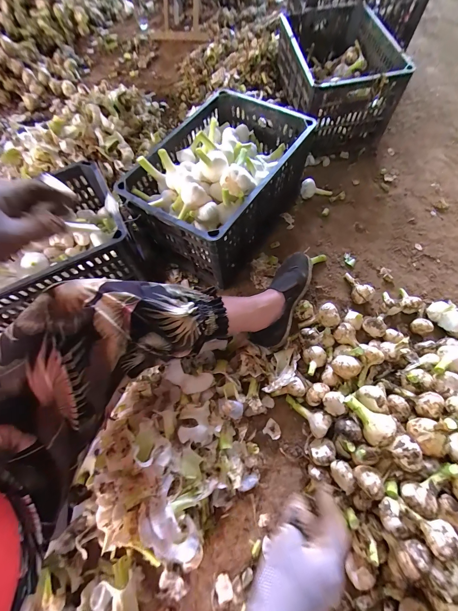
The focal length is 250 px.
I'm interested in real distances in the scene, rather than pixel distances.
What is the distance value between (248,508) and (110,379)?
401 millimetres

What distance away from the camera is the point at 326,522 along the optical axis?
300 millimetres

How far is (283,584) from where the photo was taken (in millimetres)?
253

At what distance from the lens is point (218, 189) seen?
1.867 ft

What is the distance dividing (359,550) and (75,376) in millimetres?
581

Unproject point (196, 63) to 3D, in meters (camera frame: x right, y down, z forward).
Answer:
(-0.134, -0.988, 1.024)

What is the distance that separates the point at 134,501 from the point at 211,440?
0.173 meters

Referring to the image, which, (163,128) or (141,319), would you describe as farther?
(163,128)

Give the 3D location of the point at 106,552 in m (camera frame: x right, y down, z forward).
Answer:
(-0.243, 0.490, 0.497)

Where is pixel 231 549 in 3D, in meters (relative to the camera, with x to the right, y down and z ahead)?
(0.006, 0.499, 0.512)

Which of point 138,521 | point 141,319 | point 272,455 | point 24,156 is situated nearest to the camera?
point 141,319

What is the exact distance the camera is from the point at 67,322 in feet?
1.102

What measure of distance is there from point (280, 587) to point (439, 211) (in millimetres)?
962

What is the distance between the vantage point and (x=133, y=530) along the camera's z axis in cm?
46.4

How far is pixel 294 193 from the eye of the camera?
761 millimetres

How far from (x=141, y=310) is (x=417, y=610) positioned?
2.125 ft

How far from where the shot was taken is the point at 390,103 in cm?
73.8

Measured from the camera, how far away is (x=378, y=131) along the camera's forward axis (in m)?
0.823

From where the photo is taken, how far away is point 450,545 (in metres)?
0.372

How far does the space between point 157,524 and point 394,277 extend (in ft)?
2.573

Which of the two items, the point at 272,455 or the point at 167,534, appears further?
the point at 272,455

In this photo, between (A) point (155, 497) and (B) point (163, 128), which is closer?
(A) point (155, 497)

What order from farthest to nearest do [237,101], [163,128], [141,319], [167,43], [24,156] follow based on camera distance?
1. [167,43]
2. [163,128]
3. [24,156]
4. [237,101]
5. [141,319]
